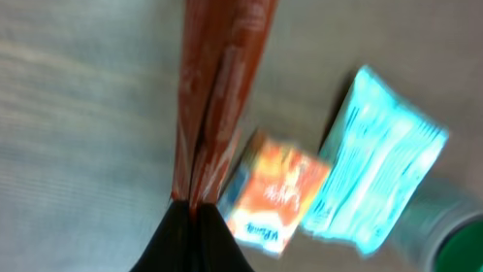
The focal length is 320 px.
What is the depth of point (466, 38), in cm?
22.3
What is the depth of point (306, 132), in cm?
23.3
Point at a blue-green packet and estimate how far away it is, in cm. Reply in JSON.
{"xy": [385, 142], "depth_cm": 21.1}
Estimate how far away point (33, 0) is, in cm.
19.4
